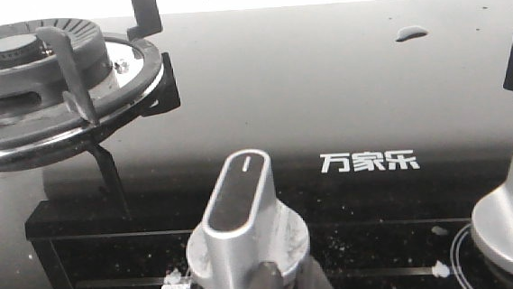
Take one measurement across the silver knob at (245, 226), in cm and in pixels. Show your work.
True span: about 3.9 cm
Edge pixels: (206, 208), (306, 255)
Span in the image = sqrt((306 - 206)^2 + (255 - 208)^2) = 110 px
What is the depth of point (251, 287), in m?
0.099
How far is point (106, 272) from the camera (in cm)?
17.7
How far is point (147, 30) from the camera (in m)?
0.370
